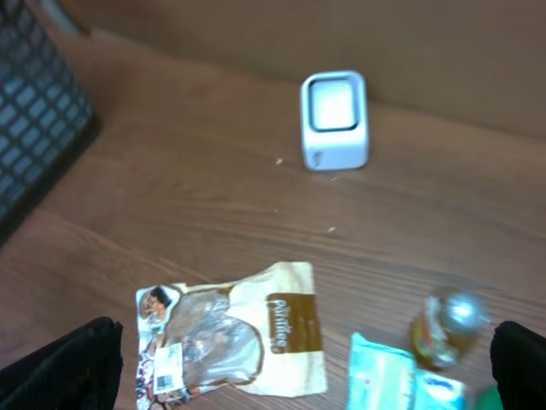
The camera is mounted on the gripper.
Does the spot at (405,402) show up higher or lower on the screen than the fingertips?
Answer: In the 2D image, the spot at (405,402) appears lower than the fingertips.
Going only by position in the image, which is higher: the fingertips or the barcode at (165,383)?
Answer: The fingertips are higher in the image.
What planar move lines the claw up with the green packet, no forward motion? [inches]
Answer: Roughly 3.1 inches right and 10.5 inches down.
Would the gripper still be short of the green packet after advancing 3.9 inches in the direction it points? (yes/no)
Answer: yes
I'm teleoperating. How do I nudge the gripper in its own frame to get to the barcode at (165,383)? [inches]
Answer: Go 6.7 inches left, 11.1 inches down and 8.6 inches forward.
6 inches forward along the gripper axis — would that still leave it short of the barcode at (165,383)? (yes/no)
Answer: yes
